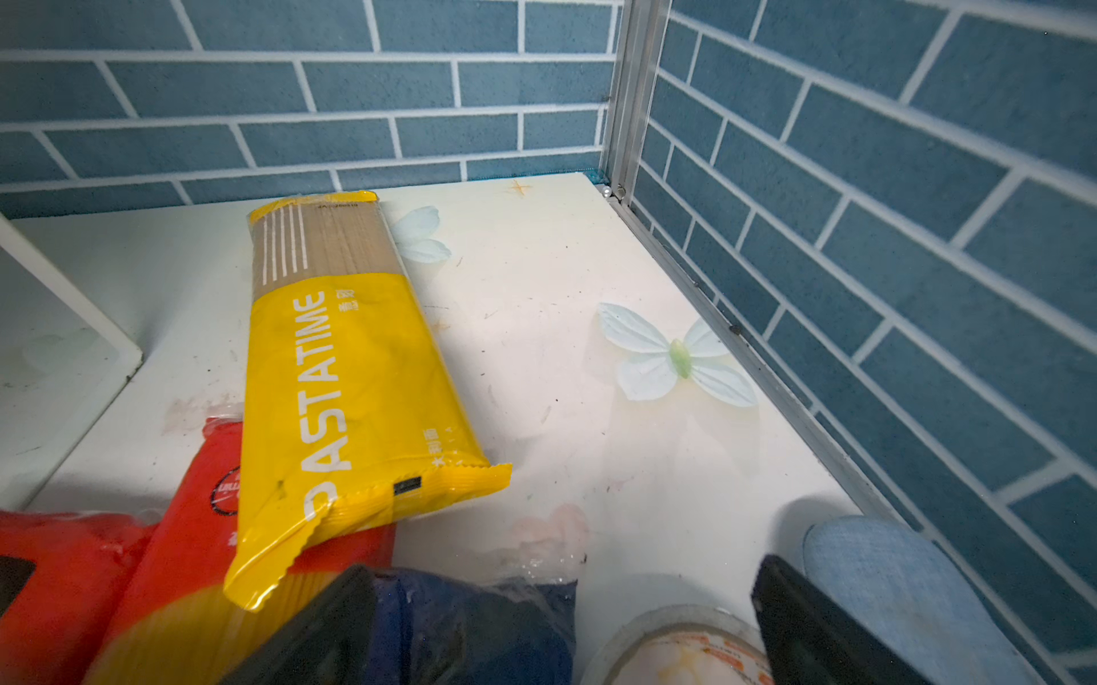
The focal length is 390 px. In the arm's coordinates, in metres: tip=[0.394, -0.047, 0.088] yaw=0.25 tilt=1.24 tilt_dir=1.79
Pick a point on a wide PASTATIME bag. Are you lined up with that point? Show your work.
Wide PASTATIME bag: at (363, 452)
Going straight down, the gripper lands at: (543, 620)
Offset right in the picture ≈ -0.069 m
Offset up in the picture ≈ 0.044 m
Picture right, in the arm's axes = (cos(yaw), sin(yaw)) = (cos(0.25), sin(0.25)) = (0.969, 0.247)
Picture up, in the arm's axes = (-sin(yaw), cos(yaw)) = (-0.247, 0.969)
Move = offset right × picture right + offset up × picture up = -0.069 × (0.969, 0.247) + 0.044 × (-0.247, 0.969) = (-0.078, 0.026) m
New position = tip + move = (0.394, -0.047) + (-0.078, 0.026) = (0.316, -0.021) m
Distance to move = √((-0.078)² + 0.026²) = 0.082 m
Lined up (within 0.02 m)? 0.082 ≥ 0.02, so no
